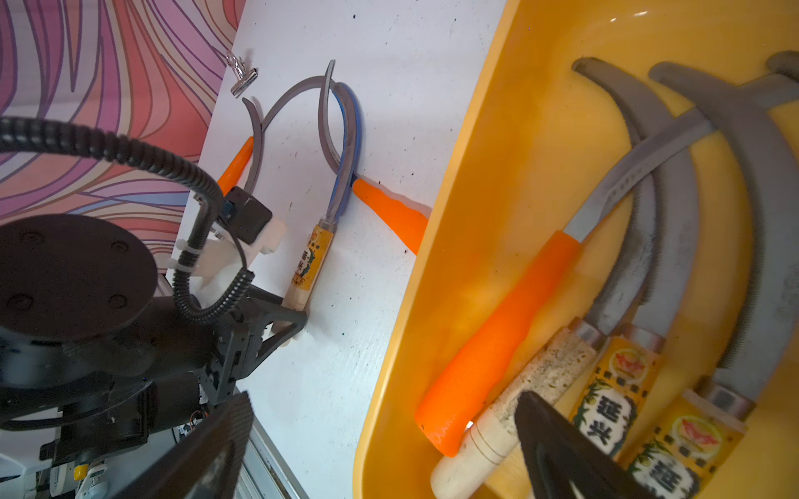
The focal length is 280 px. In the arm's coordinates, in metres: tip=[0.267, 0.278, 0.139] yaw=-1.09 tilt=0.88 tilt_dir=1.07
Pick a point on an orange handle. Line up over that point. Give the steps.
Orange handle: pixel (497, 346)
Where the gripper would land: (474, 369)
Gap right in the image: about 0.014 m
Gap up in the image: about 0.013 m
Image right, in the arm's axes = (cos(yaw), sin(yaw)) = (cos(-1.09), sin(-1.09)) = (0.462, -0.887)
Image up, in the arm's axes = (-sin(yaw), cos(yaw)) = (0.887, 0.462)
Move = gap right * image right + gap up * image up = 0.014 * (0.462, -0.887) + 0.013 * (0.887, 0.462) = (0.018, -0.006) m
Goal = tip + move = (0.267, 0.278) + (0.018, -0.006) = (0.285, 0.272) m
Length of the move = sqrt(0.018^2 + (-0.006)^2) = 0.019 m
Already lined up (within 0.02 m)? 0.019 < 0.02, so yes
